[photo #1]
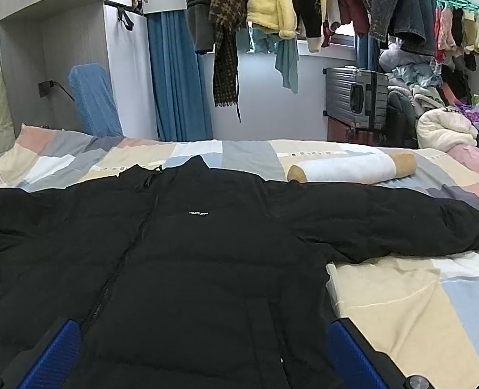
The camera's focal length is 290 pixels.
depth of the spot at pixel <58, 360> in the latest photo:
2.9 inches
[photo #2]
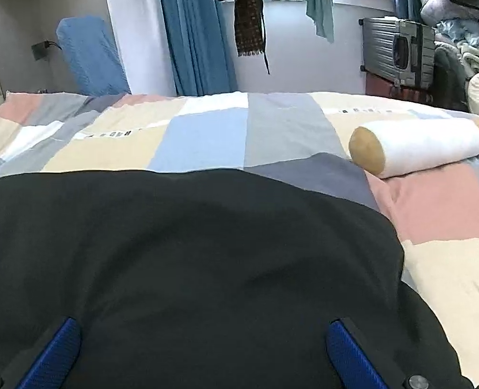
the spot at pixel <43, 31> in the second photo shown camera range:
43.8 inches
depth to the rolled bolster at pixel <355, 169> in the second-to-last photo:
25.8 inches
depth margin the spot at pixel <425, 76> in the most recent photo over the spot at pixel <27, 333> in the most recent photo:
49.9 inches
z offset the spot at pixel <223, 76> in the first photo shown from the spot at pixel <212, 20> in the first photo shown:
15.0 inches
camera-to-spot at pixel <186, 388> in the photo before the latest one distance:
8.2 inches
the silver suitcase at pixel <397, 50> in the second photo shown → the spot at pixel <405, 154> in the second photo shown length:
56.8 inches
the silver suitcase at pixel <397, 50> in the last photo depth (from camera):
53.1 inches
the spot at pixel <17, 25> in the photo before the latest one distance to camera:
40.6 inches
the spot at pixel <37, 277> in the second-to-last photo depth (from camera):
13.3 inches
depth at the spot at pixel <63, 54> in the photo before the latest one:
52.5 inches
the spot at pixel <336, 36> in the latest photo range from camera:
72.2 inches
